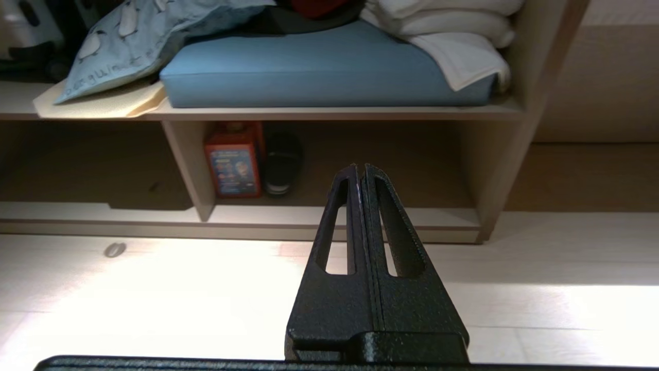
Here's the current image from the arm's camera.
From where this photo was taken, how far away is the shoe shelf at <391, 165>?
1130 mm
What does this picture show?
A black gripper points toward a low wooden shelf unit with cushions and folded fabric on top, a few items in a compartment below, and a pale floor in front.
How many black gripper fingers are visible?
Two
Is point <615, 226> or point <98, 316> the nearer one?
Point <98, 316>
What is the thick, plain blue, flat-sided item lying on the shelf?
A cushion
